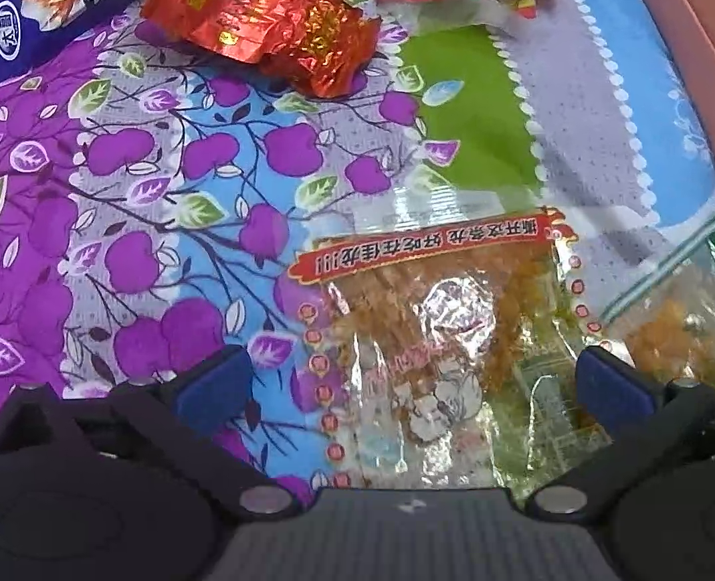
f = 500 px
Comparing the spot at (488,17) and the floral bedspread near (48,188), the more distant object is the spot at (488,17).
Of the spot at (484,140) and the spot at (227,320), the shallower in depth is the spot at (227,320).
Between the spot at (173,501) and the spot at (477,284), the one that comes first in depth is the spot at (173,501).
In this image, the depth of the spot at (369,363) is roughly 152mm.
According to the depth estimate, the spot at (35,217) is 163mm from the camera.
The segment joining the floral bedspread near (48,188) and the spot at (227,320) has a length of 94mm.
